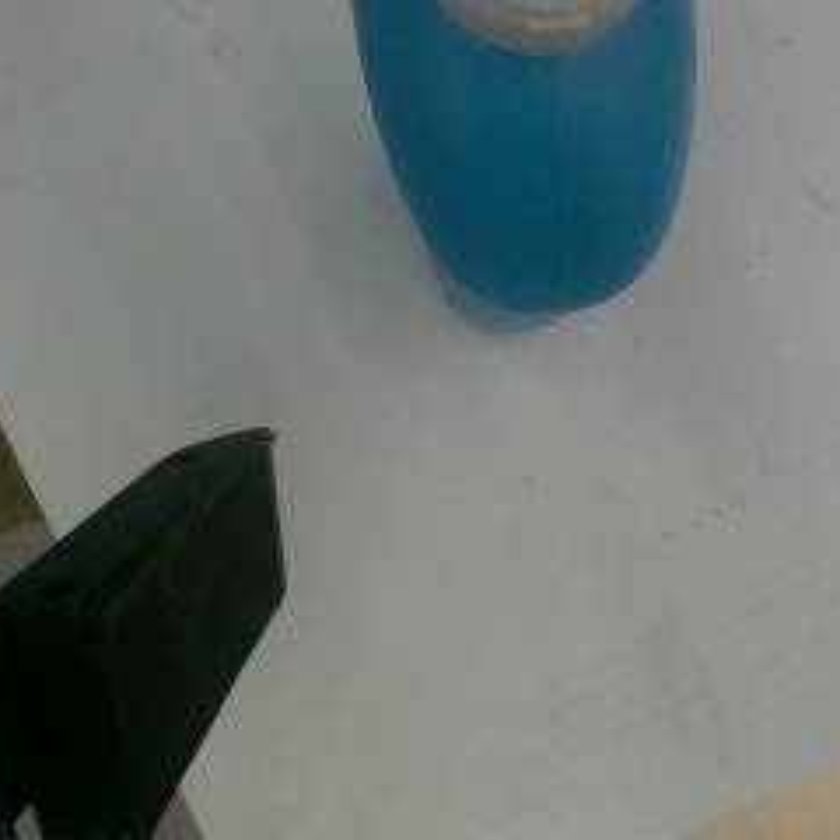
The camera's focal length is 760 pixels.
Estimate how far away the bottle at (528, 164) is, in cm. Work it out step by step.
Actual span ≈ 4.7 cm
Endpoints: (390, 164), (684, 164)
Span in pixels = 684 − 390 = 294 px
Distance = focal length × actual span / span in pixels = 760 × 4.7 / 294 = 12.1 cm
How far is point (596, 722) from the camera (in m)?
0.291
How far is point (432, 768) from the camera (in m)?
0.287
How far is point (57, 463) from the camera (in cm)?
26.7
